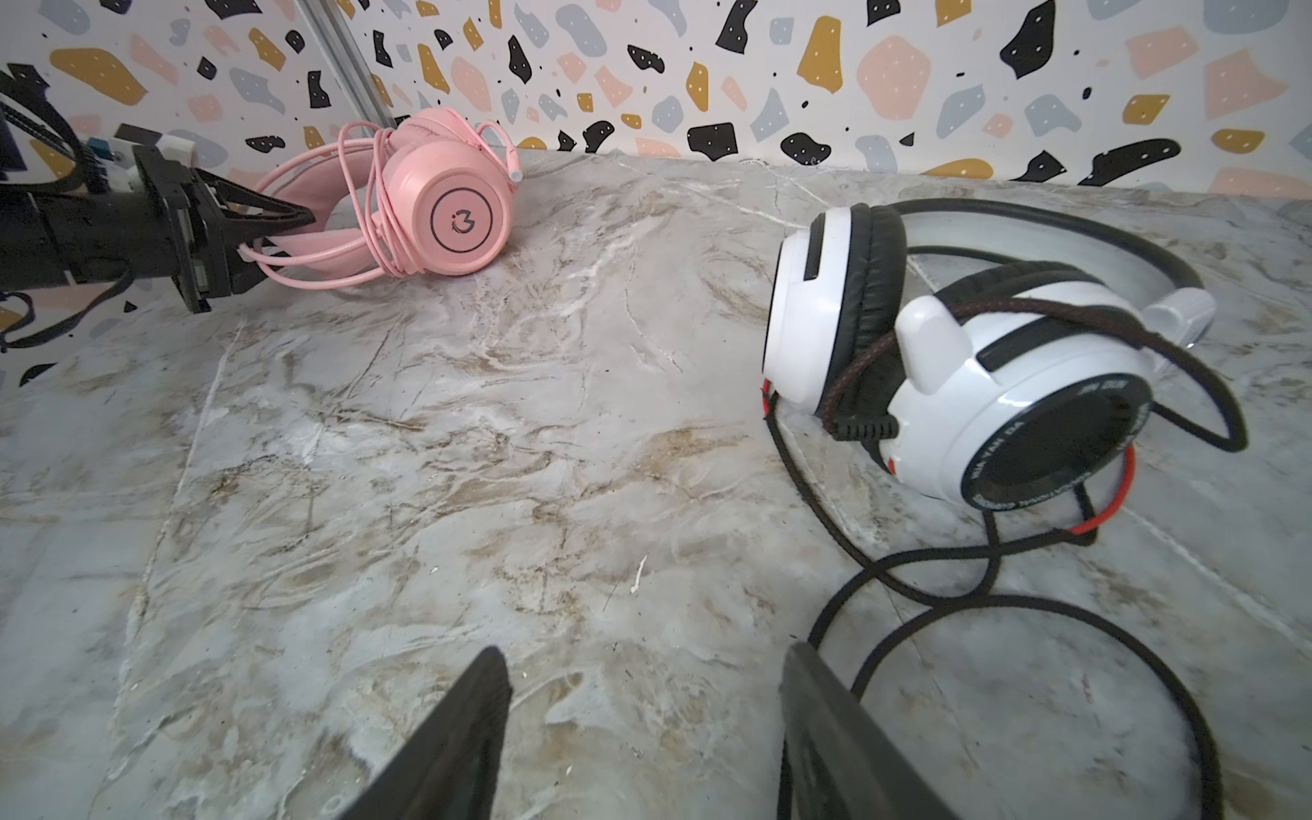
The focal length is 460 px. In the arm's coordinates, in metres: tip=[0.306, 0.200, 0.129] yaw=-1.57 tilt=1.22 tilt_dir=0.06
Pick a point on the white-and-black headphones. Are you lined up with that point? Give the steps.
White-and-black headphones: at (1000, 405)
Where the gripper would land if lowered vertically: (689, 758)
Gap right in the picture ≈ 0.119 m
Gap up in the picture ≈ 0.078 m
Picture right, in the arm's axes = (cos(yaw), sin(yaw)) = (cos(-1.57), sin(-1.57)) = (0.001, -1.000)
Picture up, in the arm's axes = (-sin(yaw), cos(yaw)) = (1.000, 0.001)
Move = gap right · picture right + gap up · picture up = 0.119 · (0.001, -1.000) + 0.078 · (1.000, 0.001) = (0.078, -0.119) m
Target = tip + move = (0.306, 0.200) + (0.078, -0.119) = (0.384, 0.081) m
Length of the move = √(0.078² + (-0.119)²) = 0.142 m
Lined up (within 0.02 m)? 0.142 ≥ 0.02, so no
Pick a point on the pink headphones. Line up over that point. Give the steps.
Pink headphones: at (439, 180)
Where the gripper would land if lowered vertically: (689, 758)
Gap right in the picture ≈ -0.159 m
Gap up in the picture ≈ 0.332 m
Picture right, in the arm's axes = (cos(yaw), sin(yaw)) = (cos(-1.57), sin(-1.57)) = (0.001, -1.000)
Picture up, in the arm's axes = (-sin(yaw), cos(yaw)) = (1.000, 0.001)
Move = gap right · picture right + gap up · picture up = -0.159 · (0.001, -1.000) + 0.332 · (1.000, 0.001) = (0.332, 0.159) m
Target = tip + move = (0.306, 0.200) + (0.332, 0.159) = (0.638, 0.359) m
Length of the move = √(0.332² + 0.159²) = 0.368 m
Lined up already (within 0.02 m)? 0.368 ≥ 0.02, so no
